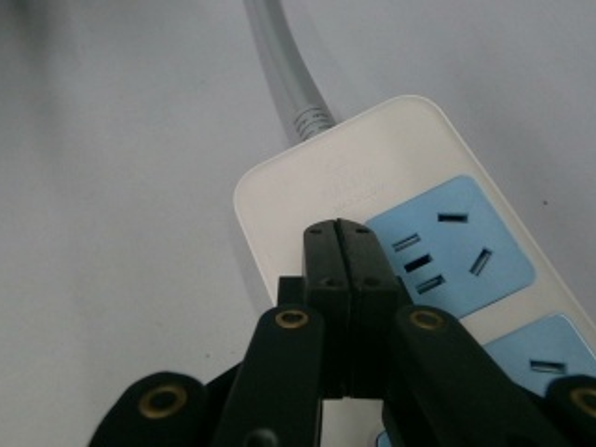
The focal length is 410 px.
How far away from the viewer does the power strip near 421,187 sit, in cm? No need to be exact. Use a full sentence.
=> In camera coordinates, the power strip near 421,187 has a depth of 11 centimeters.
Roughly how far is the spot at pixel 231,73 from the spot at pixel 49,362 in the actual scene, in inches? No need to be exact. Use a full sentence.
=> A straight line from the spot at pixel 231,73 to the spot at pixel 49,362 would be 5 inches long.
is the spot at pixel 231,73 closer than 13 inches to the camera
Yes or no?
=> Yes
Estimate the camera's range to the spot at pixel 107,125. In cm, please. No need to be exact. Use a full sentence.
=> From the lens, the spot at pixel 107,125 is about 18 centimeters away.
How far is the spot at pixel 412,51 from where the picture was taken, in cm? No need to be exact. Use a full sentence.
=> The spot at pixel 412,51 appears at a camera distance of 17 centimeters.
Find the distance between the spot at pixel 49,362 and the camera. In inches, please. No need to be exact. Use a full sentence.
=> The distance from the camera to the spot at pixel 49,362 is 6 inches.
